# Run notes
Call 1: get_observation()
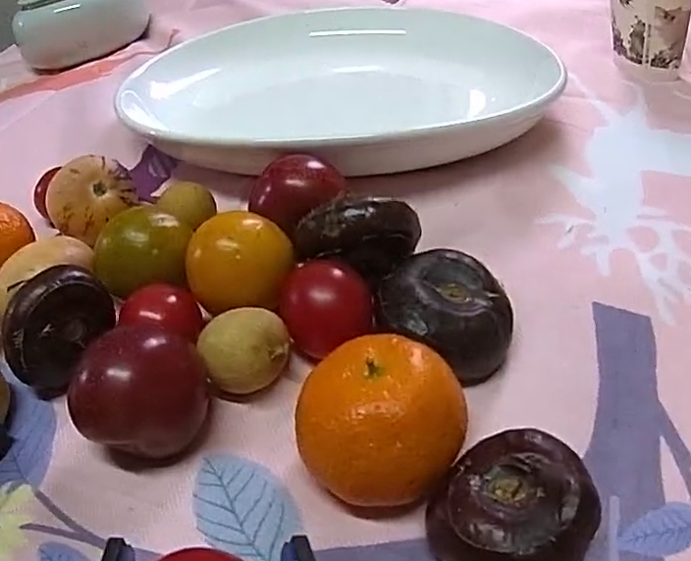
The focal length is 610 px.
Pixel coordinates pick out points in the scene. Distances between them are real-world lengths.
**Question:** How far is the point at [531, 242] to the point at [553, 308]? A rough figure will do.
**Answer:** 4 cm

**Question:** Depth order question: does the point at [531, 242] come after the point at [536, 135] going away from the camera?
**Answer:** No

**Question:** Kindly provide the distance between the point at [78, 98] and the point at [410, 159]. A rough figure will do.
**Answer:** 30 cm

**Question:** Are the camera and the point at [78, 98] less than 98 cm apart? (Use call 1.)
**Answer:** Yes

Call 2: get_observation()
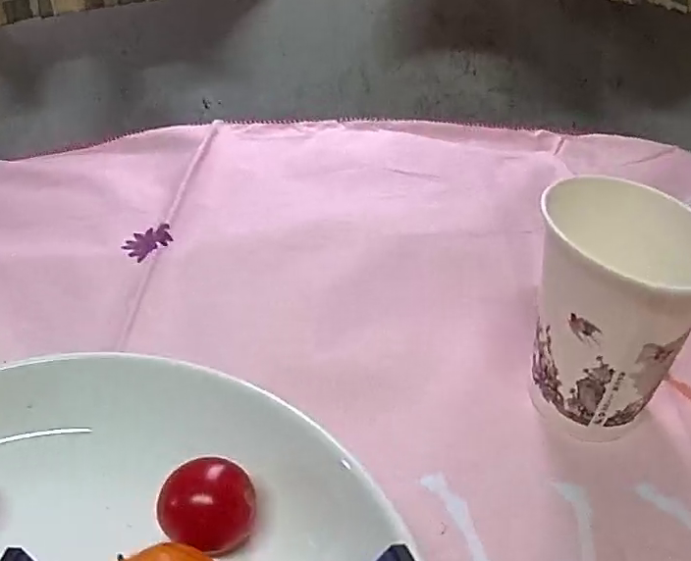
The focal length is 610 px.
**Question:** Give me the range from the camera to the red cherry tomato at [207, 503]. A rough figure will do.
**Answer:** 17 cm

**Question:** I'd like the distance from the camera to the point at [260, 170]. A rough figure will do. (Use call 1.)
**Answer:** 26 cm

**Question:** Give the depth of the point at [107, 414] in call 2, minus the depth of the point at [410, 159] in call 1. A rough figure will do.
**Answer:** -4 cm

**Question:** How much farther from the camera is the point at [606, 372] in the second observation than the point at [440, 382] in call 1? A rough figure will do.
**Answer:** 5 cm

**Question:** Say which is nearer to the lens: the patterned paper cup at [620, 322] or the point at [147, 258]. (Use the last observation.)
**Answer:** The patterned paper cup at [620, 322]

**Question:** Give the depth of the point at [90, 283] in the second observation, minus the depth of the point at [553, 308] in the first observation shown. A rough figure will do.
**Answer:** 9 cm

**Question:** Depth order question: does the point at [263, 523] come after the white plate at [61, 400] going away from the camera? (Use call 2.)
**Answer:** No

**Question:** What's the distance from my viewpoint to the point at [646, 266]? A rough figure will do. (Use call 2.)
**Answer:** 22 cm

